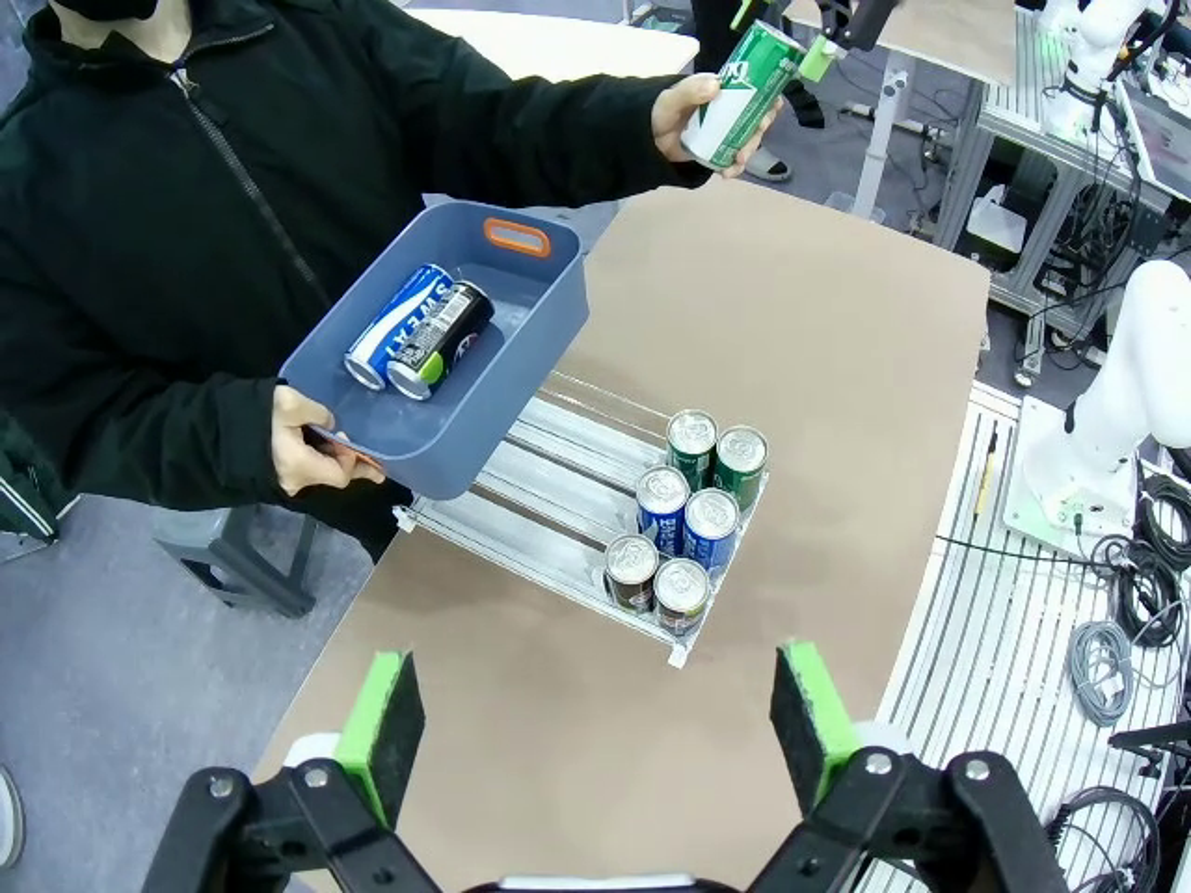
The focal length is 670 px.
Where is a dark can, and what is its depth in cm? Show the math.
Location: (453, 326)
Edge pixels: (400, 391), (481, 291)
Size in the image = sqrt((481 - 400)^2 + (391 - 291)^2) = 129 px
Actual size ≈ 12.2 cm
Depth = focal length * actual size / size in the image = 670 * 12.2 / 129 = 63.4 cm
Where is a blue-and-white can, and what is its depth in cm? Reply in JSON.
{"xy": [369, 358], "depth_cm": 59.1}
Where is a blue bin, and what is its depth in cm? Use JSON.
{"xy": [432, 445], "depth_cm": 52.3}
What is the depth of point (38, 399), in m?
0.450
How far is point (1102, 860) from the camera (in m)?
0.600
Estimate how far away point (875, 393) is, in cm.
83.7
